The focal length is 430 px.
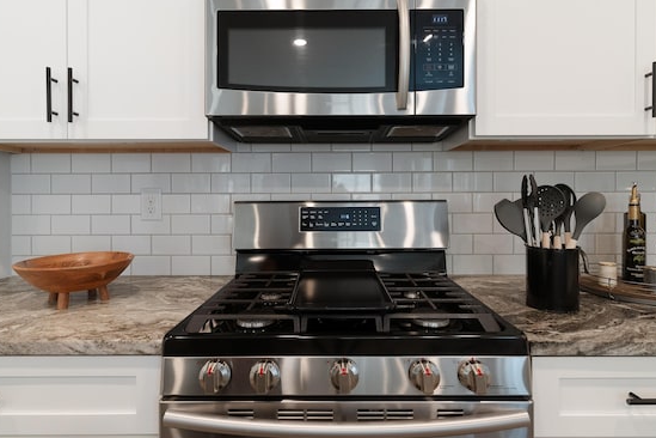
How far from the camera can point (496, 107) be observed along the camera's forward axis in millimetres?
1280

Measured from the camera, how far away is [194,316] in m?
1.09

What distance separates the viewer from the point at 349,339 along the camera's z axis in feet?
3.04

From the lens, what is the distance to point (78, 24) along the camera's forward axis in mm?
1319

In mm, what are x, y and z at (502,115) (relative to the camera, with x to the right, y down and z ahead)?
(531, -314, 1281)

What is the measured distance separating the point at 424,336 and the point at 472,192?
87cm

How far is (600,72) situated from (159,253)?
164 cm

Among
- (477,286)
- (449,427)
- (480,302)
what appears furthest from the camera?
(477,286)

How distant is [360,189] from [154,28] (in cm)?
86

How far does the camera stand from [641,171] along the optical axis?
5.23ft

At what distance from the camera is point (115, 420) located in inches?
39.4

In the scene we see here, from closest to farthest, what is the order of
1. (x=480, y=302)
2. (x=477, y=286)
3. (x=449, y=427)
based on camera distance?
1. (x=449, y=427)
2. (x=480, y=302)
3. (x=477, y=286)

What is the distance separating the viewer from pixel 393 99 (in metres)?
1.25

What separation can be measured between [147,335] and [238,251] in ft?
2.05

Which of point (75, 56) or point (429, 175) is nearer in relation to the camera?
point (75, 56)

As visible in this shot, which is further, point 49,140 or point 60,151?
point 60,151

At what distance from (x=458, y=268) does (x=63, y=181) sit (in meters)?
1.55

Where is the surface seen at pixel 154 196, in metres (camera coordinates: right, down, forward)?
(-0.66, -0.09, 1.68)

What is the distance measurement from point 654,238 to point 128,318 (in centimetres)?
183

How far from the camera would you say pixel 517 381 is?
914mm

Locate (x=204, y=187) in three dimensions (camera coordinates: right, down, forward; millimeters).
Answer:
(-472, -122, 1678)

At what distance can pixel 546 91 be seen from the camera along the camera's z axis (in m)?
1.27

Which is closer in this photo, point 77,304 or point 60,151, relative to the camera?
point 77,304
